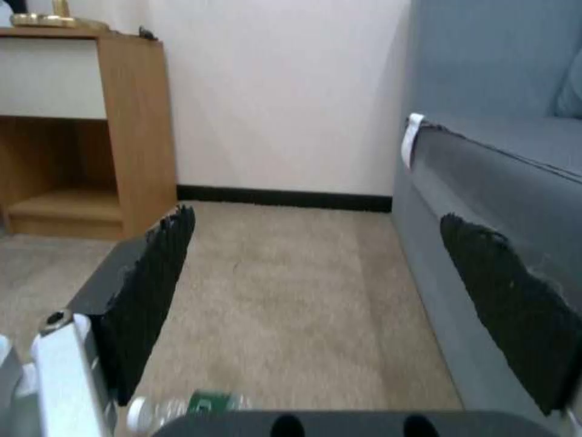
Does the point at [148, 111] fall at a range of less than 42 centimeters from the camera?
No
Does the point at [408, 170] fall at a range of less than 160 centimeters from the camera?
Yes
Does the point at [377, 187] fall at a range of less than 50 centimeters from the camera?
No
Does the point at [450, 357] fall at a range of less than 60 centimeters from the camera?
Yes
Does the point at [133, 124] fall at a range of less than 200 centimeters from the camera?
Yes
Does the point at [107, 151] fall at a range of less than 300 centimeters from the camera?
Yes
